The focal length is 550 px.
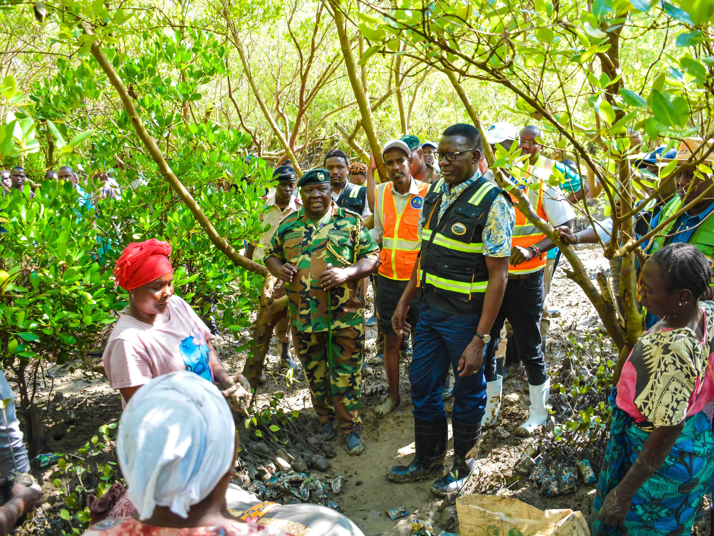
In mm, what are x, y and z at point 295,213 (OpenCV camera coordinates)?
(-474, -423, 4252)

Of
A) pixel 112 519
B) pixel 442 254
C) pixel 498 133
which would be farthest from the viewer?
pixel 498 133

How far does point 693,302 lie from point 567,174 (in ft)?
3.02

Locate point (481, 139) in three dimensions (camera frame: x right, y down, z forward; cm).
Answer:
(77, -79, 337)

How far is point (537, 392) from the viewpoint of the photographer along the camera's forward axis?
159 inches

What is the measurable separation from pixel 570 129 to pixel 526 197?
1.72 meters

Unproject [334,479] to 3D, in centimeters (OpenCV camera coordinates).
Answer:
(-15, 147, 381)

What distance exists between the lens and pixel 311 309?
13.4 ft

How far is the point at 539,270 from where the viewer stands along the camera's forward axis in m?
3.99

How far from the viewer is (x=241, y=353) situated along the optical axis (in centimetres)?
598

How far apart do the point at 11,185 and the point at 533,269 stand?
6.37 meters

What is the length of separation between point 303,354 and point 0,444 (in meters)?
1.99

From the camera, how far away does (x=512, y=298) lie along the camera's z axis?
3.99 metres

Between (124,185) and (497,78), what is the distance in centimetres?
281

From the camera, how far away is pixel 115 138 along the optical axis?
3.90 metres

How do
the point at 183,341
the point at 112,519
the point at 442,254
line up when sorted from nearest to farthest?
1. the point at 112,519
2. the point at 183,341
3. the point at 442,254

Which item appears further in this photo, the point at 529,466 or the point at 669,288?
the point at 529,466

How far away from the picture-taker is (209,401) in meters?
1.33

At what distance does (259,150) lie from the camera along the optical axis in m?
8.49

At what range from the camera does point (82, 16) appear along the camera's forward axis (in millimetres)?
3812

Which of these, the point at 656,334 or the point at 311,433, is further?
the point at 311,433

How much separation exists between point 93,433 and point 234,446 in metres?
3.30
